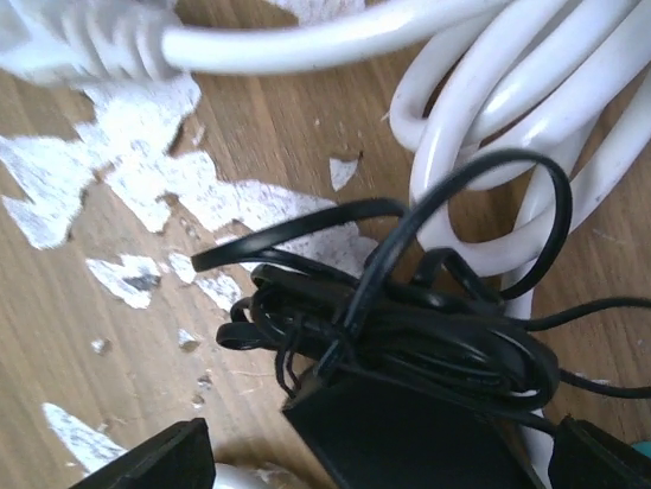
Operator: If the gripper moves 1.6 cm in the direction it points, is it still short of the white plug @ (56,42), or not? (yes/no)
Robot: yes
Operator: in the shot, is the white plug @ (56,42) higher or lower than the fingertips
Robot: higher
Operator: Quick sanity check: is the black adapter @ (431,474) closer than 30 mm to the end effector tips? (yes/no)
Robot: yes
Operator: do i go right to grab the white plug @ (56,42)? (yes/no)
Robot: no
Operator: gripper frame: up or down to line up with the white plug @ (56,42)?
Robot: up
